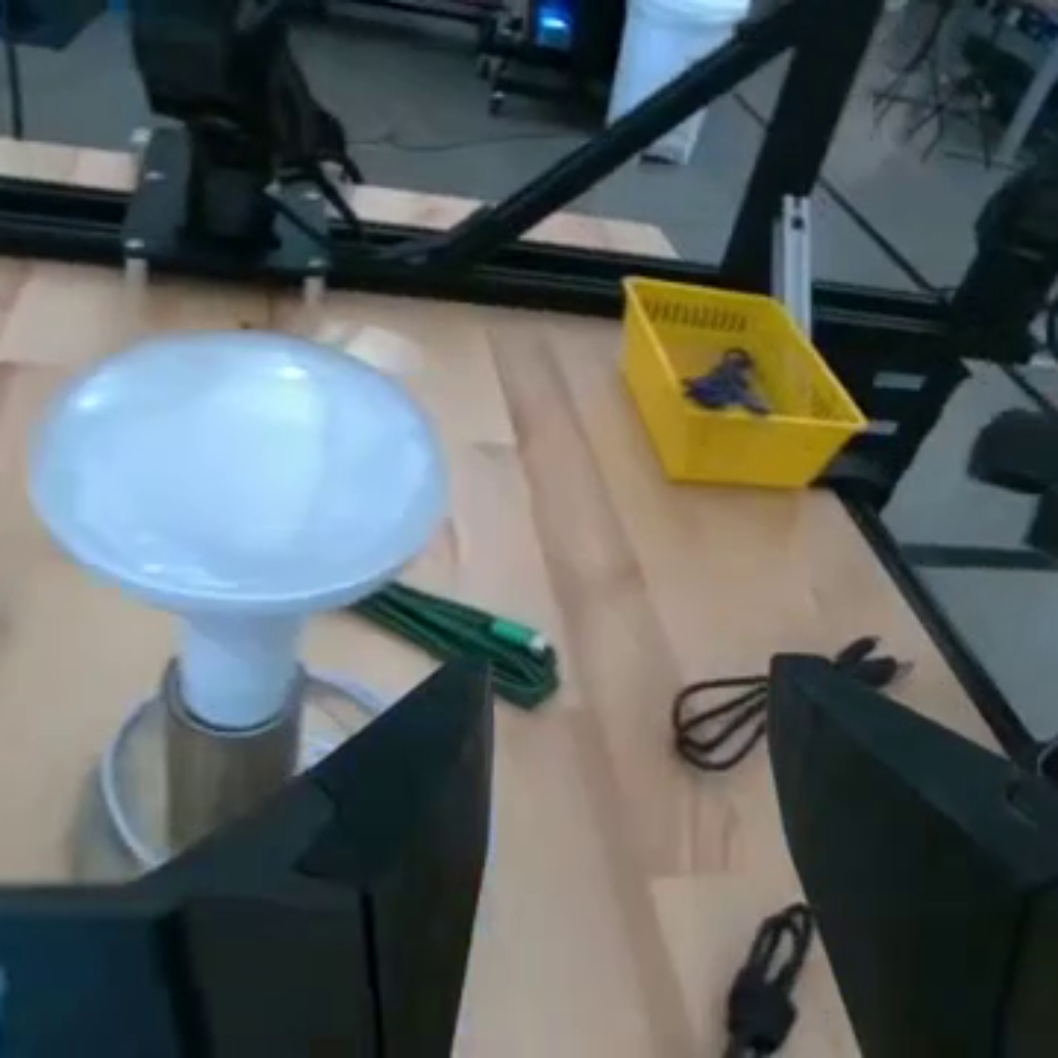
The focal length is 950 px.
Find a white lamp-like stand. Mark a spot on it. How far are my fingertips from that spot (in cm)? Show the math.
Where the fingertips would meet: at (640, 704), depth ≈ 11.0 cm
White lamp-like stand: at (233, 465), depth ≈ 21.3 cm
Ahead = object depth − fingertip depth = 21.3 − 11.0 = 10.3 cm
Right of the fingertips ≈ -8.1 cm
Down from the fingertips ≈ -3.5 cm
Distance = √(ahead² + right² + down²) = √(10.3² + (-8.1)² + (-3.5)²) = 13.6 cm
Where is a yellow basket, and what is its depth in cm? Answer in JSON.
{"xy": [730, 445], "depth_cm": 52.9}
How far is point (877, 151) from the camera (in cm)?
410.8
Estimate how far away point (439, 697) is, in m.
0.092
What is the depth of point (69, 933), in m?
0.035
